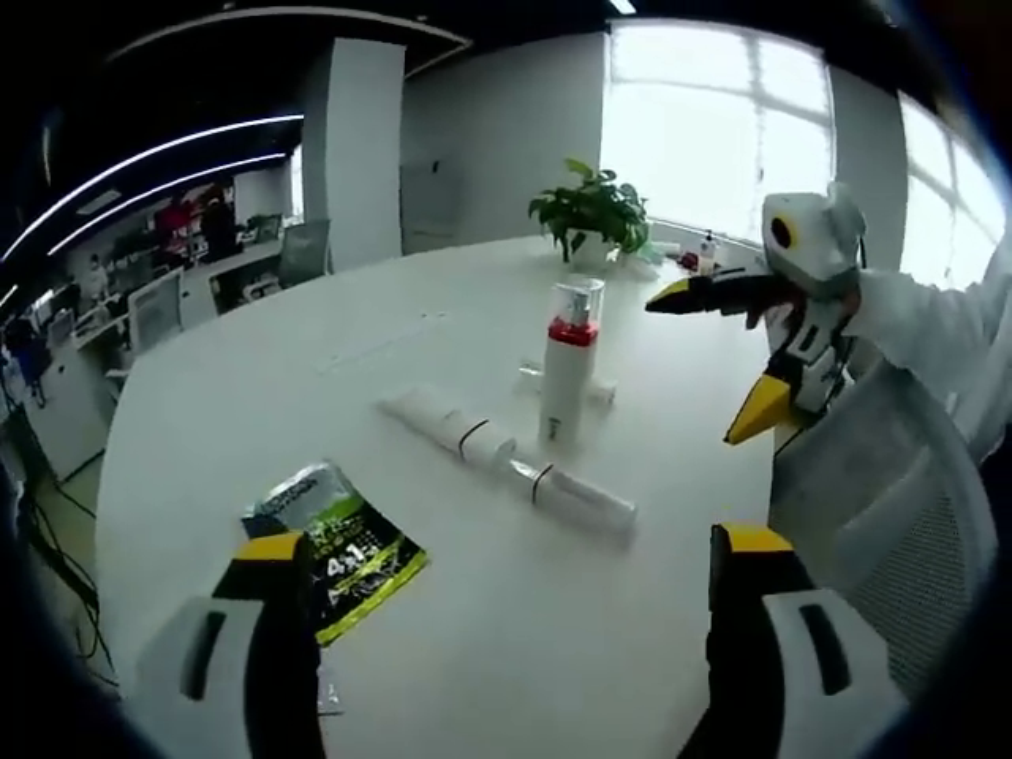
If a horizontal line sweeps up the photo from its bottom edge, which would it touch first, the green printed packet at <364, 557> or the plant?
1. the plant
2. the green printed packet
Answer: 2. the green printed packet
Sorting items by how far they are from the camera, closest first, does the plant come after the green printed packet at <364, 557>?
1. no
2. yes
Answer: 2. yes
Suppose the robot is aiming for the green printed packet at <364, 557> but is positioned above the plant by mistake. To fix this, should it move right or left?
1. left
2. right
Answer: 1. left
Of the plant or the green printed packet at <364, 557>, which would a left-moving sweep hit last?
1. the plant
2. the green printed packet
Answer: 2. the green printed packet
